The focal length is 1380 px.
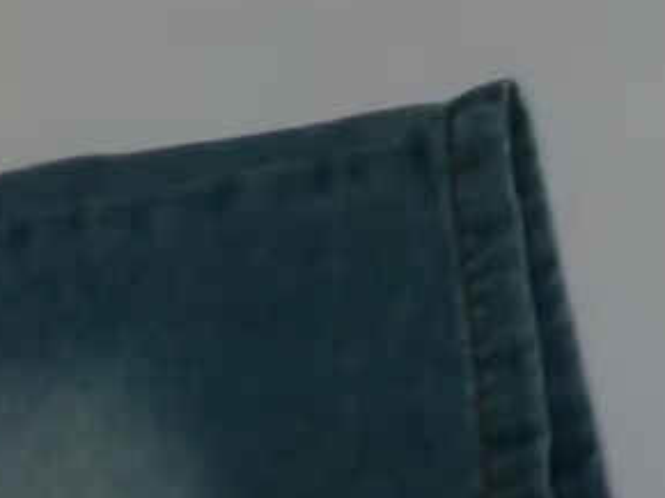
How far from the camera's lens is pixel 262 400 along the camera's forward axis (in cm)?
33.7

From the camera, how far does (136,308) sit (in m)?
0.37

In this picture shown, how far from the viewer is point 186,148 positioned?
0.39 meters

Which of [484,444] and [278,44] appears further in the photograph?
[278,44]

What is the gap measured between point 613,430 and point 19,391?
6.14 inches

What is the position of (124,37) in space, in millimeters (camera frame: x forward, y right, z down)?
(427, -63, -64)

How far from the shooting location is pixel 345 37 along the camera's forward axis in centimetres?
39.1

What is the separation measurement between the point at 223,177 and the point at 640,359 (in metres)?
0.13

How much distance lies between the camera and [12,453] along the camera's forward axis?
1.178ft

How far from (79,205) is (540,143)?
0.13m

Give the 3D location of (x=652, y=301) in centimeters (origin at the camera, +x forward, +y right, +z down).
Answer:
(31.0, 7.2, 1.2)

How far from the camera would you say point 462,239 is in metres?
0.34

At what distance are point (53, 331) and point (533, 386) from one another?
0.13m

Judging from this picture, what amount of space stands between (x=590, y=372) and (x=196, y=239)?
4.61 inches

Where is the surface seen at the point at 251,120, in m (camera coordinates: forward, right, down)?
(0.388, -0.023, -0.036)

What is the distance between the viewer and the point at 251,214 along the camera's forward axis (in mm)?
369

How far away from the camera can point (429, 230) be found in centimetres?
34.2

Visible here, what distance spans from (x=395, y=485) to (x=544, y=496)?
3.5 centimetres

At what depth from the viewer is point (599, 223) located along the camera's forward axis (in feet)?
1.07

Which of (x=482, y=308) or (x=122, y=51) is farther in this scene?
(x=122, y=51)
